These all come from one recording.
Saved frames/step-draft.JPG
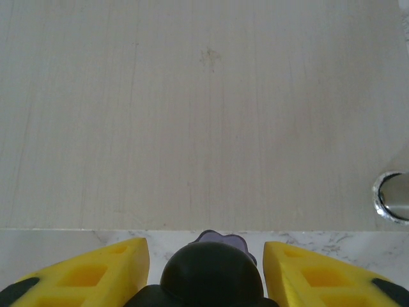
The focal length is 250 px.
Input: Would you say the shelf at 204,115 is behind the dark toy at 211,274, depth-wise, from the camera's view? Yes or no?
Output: Yes.
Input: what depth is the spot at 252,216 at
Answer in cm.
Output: 14.2
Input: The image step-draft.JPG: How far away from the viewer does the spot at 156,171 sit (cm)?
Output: 14.7
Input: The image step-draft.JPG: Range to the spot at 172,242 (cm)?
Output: 20.1
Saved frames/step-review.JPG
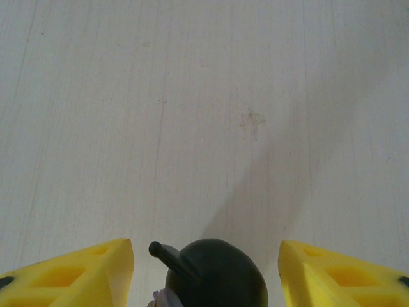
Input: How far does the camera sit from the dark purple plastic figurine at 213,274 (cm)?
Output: 7.3
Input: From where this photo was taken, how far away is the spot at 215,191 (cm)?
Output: 12.7
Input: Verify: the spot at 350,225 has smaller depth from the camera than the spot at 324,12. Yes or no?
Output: Yes.
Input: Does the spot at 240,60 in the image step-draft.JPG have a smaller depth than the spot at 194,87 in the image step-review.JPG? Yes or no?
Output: No.
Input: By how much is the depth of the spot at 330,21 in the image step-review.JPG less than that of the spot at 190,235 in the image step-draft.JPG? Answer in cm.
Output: 5.5
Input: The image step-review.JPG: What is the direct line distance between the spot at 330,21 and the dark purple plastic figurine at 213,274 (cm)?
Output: 15.3
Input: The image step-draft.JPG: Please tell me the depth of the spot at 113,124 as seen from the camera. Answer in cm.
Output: 15.3
